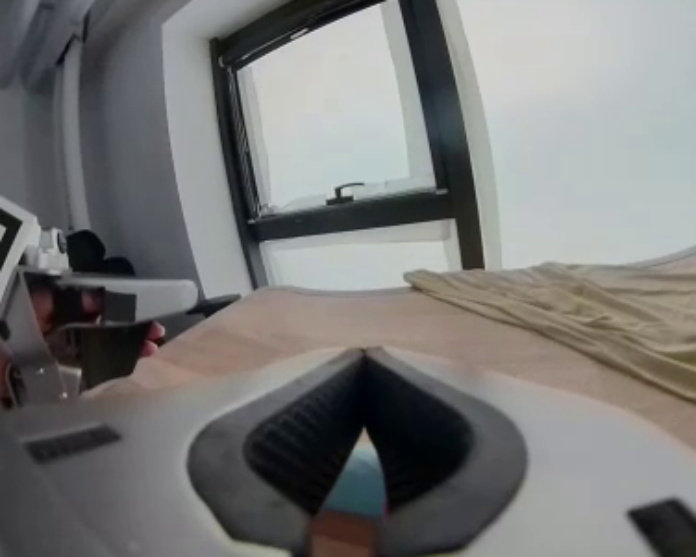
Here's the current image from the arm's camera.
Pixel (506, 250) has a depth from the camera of 89.5 centimeters.
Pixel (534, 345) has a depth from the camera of 37.4 centimeters.
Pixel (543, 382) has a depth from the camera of 30.8 centimeters.
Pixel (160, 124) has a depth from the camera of 84.2 centimeters.
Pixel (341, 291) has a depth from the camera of 75.7 centimeters.
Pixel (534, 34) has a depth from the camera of 56.6 centimeters.
